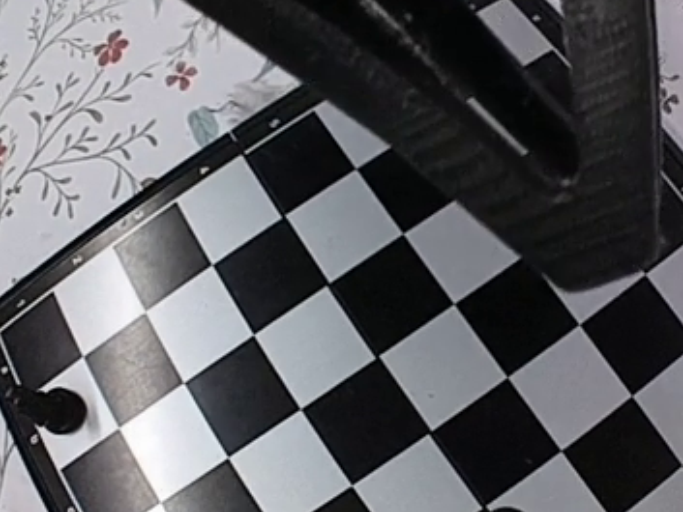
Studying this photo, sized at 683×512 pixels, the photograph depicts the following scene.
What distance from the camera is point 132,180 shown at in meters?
0.278

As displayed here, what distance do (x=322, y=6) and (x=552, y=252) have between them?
4.4 centimetres

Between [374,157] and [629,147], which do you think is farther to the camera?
[374,157]

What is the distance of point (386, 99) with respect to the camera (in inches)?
3.19

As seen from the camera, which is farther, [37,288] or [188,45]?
[188,45]

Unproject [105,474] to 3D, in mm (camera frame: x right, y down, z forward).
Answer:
(-90, 80, 227)

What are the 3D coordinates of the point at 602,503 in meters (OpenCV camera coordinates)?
(0.086, 0.084, 0.199)

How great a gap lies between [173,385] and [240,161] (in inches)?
3.49

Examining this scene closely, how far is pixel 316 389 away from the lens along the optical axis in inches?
8.85

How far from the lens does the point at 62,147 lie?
11.38 inches

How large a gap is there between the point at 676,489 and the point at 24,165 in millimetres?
308

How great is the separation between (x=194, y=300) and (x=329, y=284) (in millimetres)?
51

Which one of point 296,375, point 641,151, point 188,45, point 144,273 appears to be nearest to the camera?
point 641,151

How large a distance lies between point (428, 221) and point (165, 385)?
0.371 feet

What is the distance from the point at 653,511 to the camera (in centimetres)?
19.5

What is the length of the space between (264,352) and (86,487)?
8.7cm

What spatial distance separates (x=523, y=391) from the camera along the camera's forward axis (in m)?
0.214

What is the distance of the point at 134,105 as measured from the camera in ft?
0.949

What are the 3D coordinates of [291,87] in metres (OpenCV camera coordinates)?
(-0.023, -0.072, 0.279)

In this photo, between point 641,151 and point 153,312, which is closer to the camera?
point 641,151

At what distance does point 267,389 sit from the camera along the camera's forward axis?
0.227 m

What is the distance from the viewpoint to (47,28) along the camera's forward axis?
0.313m

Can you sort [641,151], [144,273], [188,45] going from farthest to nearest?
[188,45] > [144,273] > [641,151]
